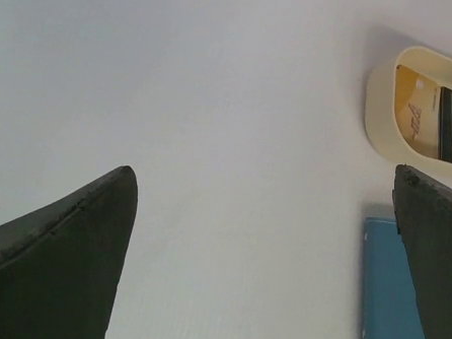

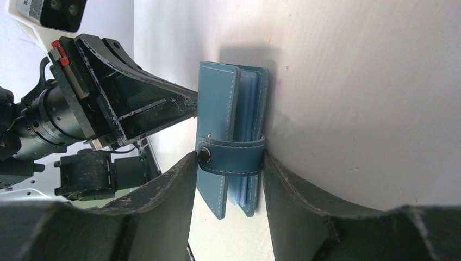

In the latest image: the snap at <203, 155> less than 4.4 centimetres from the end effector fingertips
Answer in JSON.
{"estimate": true}
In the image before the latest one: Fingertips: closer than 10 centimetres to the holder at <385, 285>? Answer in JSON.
{"estimate": false}
